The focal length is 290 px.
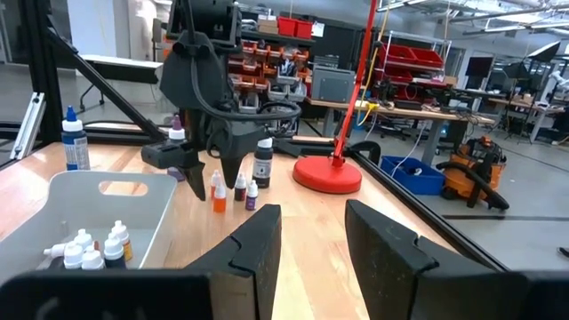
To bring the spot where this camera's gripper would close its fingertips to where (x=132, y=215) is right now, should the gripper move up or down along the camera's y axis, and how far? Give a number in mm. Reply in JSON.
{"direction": "down", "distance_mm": 49}

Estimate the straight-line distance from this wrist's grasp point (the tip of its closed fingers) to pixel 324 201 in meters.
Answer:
0.42

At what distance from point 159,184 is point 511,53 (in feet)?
21.19

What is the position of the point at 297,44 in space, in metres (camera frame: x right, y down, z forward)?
(0.099, -1.023, 2.455)

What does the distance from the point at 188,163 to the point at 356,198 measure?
330 mm

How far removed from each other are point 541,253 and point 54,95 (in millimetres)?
2904

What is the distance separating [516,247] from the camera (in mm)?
2120

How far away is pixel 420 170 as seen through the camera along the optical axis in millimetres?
2969

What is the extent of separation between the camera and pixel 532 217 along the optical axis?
2660 mm

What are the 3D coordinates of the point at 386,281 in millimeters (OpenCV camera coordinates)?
(26, 30, 73)

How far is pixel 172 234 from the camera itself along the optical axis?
361 mm

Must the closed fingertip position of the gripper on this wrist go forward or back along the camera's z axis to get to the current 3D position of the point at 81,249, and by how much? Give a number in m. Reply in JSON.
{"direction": "forward", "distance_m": 0.171}

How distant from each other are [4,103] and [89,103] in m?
0.79

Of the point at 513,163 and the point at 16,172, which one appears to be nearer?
the point at 16,172

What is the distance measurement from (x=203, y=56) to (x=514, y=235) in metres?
2.86

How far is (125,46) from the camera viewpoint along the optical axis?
4.74 meters

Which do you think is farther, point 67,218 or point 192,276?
point 67,218

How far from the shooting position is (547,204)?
3.00 meters

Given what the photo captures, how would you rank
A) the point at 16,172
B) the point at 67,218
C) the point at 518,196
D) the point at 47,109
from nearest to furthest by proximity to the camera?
the point at 67,218 → the point at 16,172 → the point at 47,109 → the point at 518,196

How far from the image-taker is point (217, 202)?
44.3 cm

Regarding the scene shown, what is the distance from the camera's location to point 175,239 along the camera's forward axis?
367 mm

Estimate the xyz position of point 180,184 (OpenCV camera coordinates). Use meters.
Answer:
(-0.192, 0.039, 0.520)

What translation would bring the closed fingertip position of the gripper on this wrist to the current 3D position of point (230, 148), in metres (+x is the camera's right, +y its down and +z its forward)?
(-0.078, -0.036, 0.241)

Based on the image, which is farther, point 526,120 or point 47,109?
point 526,120

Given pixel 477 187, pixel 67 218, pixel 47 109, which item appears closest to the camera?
pixel 67 218

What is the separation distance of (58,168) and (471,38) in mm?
6110

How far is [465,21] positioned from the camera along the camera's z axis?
4.88 m
